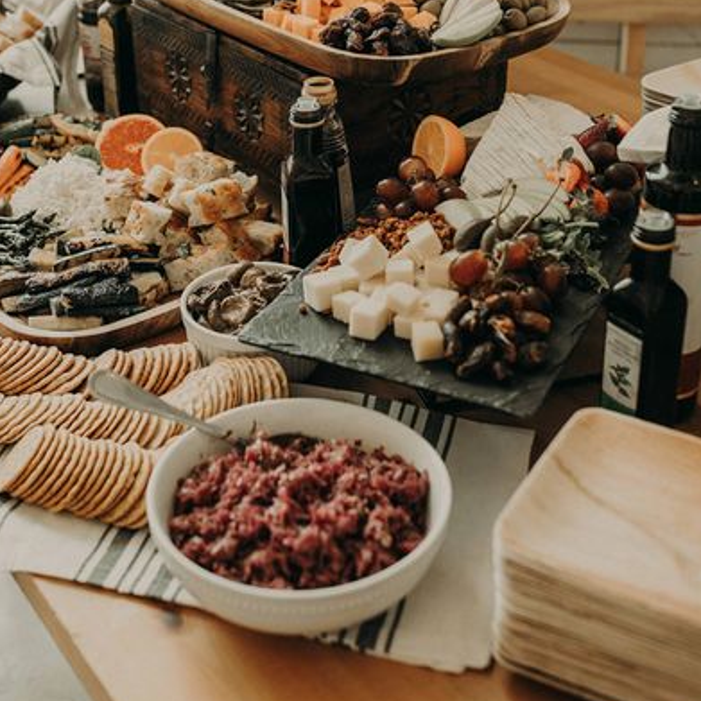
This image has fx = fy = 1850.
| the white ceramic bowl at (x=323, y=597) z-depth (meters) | 1.27 |
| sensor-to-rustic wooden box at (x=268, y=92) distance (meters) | 1.84 |
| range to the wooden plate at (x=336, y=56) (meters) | 1.70 |
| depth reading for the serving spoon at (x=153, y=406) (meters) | 1.43 |
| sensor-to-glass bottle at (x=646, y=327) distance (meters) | 1.44 |
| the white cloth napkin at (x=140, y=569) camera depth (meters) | 1.39 |
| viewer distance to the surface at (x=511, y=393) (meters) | 1.41 |
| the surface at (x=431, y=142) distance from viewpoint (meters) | 1.74 |
